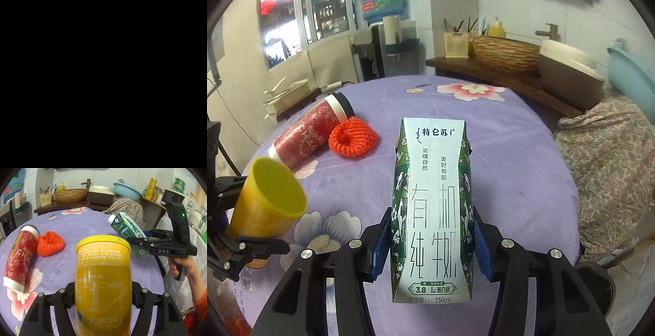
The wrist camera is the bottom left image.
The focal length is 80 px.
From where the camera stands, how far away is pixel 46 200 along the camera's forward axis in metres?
0.545

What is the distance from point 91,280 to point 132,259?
0.192m

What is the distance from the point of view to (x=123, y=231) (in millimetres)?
181

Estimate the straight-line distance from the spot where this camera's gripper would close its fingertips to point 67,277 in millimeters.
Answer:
87

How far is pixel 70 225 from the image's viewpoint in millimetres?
279

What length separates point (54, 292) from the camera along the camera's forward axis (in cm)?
12.9

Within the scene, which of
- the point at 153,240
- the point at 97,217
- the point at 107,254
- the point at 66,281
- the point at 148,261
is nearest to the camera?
the point at 107,254

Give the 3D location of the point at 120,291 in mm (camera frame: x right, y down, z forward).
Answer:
(16, 33, 66)

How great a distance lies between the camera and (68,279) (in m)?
0.158

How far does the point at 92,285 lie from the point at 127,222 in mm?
160

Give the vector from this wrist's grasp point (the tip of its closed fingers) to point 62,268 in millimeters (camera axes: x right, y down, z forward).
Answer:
(-100, -3, 40)

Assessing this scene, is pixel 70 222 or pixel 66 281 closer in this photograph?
pixel 66 281

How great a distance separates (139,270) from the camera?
208 millimetres

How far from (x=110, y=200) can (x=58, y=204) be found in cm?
49.3

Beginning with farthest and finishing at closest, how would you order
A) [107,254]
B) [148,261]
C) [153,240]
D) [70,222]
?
[70,222] > [148,261] > [153,240] > [107,254]

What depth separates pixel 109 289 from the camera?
0.207 feet

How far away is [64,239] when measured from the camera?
0.761 feet

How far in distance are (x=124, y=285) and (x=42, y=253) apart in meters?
0.204

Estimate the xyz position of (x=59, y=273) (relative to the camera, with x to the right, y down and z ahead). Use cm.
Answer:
(-10.3, 4.2, 16.2)

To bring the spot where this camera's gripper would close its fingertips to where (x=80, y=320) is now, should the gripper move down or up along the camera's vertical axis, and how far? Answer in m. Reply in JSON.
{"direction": "down", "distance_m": 0.033}

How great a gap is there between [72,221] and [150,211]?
3.795ft

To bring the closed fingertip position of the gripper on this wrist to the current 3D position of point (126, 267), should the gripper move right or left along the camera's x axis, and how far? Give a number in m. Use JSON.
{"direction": "right", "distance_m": 0.023}

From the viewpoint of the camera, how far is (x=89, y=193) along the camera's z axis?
52.4cm

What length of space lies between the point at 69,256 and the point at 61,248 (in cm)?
3.5

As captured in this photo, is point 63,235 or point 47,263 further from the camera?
point 63,235

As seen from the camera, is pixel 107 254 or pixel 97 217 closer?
pixel 107 254

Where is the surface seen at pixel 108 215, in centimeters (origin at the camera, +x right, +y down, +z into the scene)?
(2.3, -21.2, 39.4)
